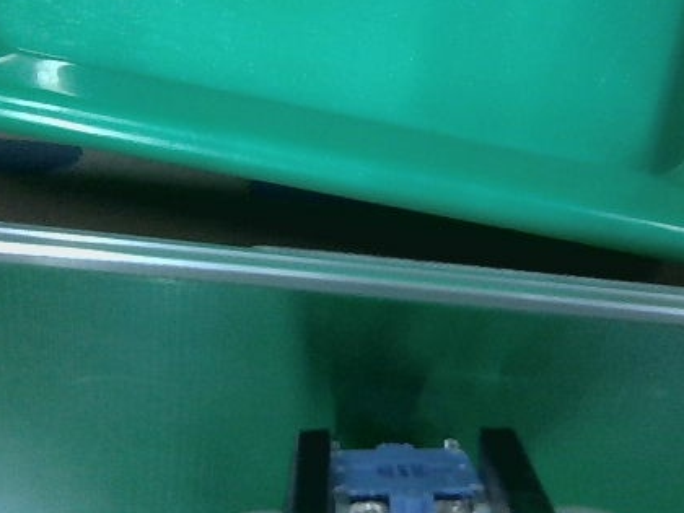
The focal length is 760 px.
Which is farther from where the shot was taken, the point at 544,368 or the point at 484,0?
the point at 484,0

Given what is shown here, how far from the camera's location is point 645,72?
21.8cm

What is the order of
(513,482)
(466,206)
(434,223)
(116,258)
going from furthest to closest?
(434,223), (466,206), (116,258), (513,482)

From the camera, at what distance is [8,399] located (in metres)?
0.167

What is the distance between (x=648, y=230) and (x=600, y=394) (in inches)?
2.27

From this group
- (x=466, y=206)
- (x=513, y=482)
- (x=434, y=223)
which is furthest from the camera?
(x=434, y=223)

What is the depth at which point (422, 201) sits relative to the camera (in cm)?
20.3

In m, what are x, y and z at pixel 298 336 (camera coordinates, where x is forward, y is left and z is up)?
(0.166, 0.009, -0.017)

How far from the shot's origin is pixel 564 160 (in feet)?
0.730

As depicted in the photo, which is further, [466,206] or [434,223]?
[434,223]

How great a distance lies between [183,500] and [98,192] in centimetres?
9.7

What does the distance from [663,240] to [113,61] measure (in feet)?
0.532

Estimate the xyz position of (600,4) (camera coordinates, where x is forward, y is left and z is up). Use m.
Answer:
(0.214, -0.075, 0.073)

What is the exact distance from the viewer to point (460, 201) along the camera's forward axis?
0.665 feet

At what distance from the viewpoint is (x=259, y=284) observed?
0.535ft

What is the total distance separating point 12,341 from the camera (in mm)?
164

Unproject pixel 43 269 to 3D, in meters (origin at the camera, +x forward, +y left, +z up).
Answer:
(0.161, 0.063, -0.003)

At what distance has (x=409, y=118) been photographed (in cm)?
22.0

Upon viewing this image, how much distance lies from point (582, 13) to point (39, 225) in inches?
6.74

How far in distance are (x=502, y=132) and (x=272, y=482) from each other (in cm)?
11.8

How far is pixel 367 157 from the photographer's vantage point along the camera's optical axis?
203 mm

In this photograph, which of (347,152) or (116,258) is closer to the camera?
(116,258)

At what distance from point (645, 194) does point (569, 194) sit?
2.5cm
